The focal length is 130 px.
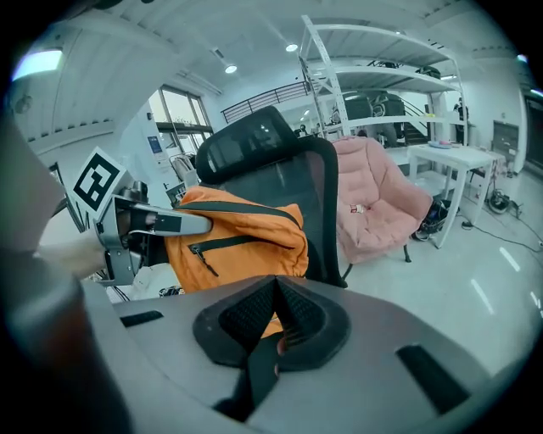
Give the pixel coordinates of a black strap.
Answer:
[265, 360]

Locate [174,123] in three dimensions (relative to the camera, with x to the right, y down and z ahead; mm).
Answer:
(-3179, -2796, 2949)

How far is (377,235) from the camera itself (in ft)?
1.99

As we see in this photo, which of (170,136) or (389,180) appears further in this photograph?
(170,136)

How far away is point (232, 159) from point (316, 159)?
0.26m

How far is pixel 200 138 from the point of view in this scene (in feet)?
13.89

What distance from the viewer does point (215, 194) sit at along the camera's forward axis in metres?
0.18

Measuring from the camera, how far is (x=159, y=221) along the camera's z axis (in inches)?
4.72

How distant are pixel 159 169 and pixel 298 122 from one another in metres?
5.68

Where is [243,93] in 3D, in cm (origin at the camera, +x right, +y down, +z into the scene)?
(-143.5, -548.1, 461.5)

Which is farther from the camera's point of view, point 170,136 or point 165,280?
point 170,136

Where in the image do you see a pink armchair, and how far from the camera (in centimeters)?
(377, 204), 79.8 centimeters

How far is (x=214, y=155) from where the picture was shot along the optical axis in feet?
1.26

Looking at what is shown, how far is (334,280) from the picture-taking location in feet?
1.29

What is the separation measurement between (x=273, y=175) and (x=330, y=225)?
237mm

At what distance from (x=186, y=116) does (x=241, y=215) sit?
573.7 cm

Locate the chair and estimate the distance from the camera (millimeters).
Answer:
(275, 166), 395 millimeters

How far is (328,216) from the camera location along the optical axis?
14.43 inches

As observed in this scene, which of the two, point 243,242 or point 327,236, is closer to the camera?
point 243,242

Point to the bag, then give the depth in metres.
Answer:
(237, 233), 0.179 metres

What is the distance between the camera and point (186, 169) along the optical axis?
280.7 cm
